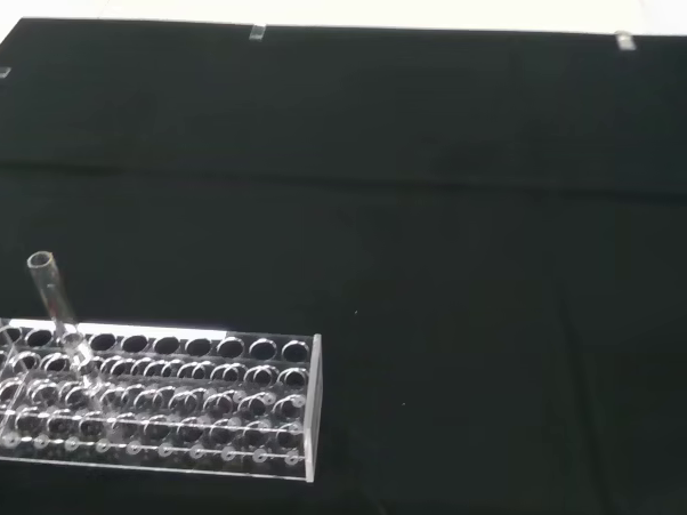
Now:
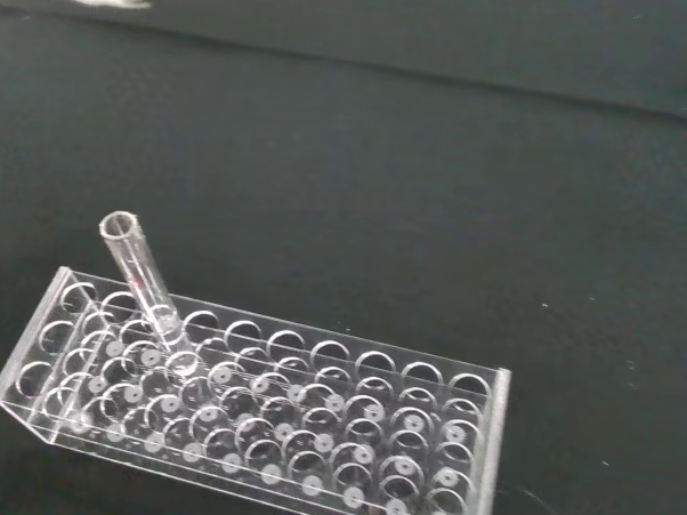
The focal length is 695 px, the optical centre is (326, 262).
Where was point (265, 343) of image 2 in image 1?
[151, 347]
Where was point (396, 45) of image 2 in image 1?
[236, 153]
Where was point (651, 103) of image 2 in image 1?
[417, 174]
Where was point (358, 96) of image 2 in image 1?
[211, 190]
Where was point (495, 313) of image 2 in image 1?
[322, 319]
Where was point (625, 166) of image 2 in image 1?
[403, 215]
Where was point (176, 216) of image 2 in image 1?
[76, 287]
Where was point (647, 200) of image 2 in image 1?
[419, 235]
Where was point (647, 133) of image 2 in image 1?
[416, 193]
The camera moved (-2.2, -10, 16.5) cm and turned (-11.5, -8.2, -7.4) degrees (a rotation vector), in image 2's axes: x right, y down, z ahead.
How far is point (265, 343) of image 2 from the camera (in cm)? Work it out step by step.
In image 1: (151, 347)
Lens distortion: small
With the camera's turn undone = (151, 347) rotated by (11.5, 8.2, 7.4) degrees = (254, 190)
Disparity in y = 190 − 343 = -153 px
Pixels from centre = 190 − 262 = -72 px
Depth = (focal length × move down − pixels from centre × move ahead) ÷ disparity = (695 × (-10) − (-72) × 16.5) ÷ (-153) = (-6950 − (-1188)) ÷ (-153) = -5762 ÷ (-153) = 37.7 cm
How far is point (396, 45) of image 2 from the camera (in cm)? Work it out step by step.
In image 1: (236, 153)
Lens distortion: small
With the camera's turn undone = (236, 153) rotated by (11.5, 8.2, 7.4) degrees = (359, 0)
Disparity in y = 0 − 45 = -45 px
Pixels from centre = 0 − 262 = -262 px
Depth = (focal length × move down − pixels from centre × move ahead) ÷ disparity = (695 × (-10) − (-262) × 16.5) ÷ (-45) = (-6950 − (-4323)) ÷ (-45) = -2627 ÷ (-45) = 58.4 cm
